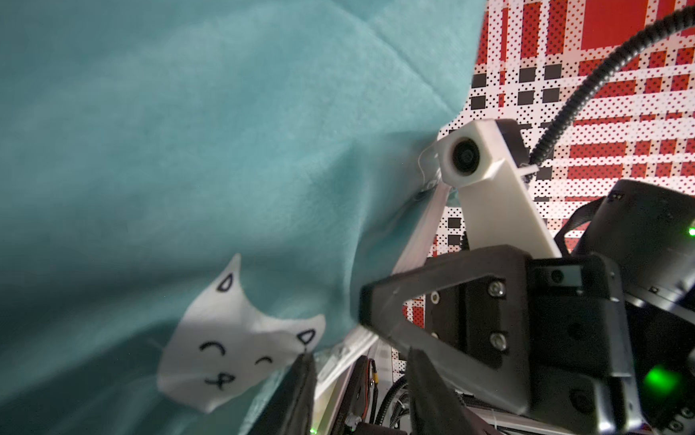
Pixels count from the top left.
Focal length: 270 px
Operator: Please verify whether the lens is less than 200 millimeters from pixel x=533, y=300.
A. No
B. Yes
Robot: B. Yes
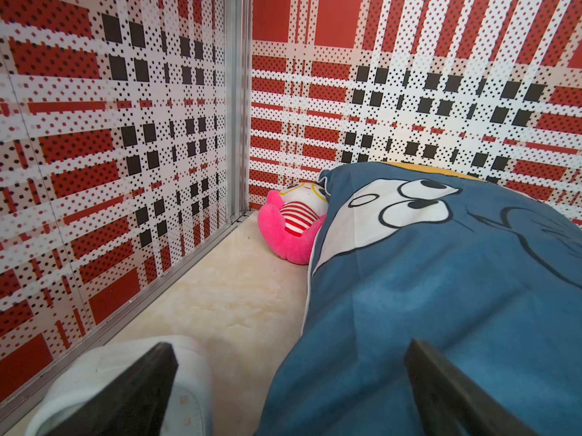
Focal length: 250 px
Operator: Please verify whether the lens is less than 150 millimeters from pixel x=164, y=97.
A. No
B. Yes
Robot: A. No
